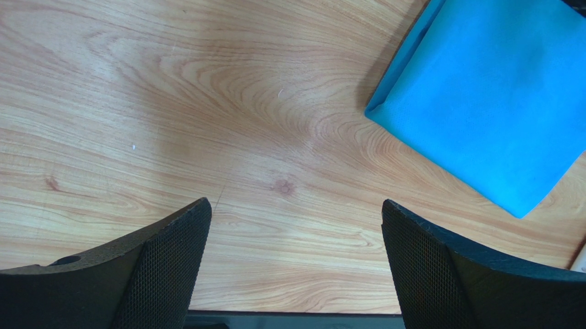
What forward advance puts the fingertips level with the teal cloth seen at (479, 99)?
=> ~3.6 in.
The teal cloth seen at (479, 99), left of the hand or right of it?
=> Right.
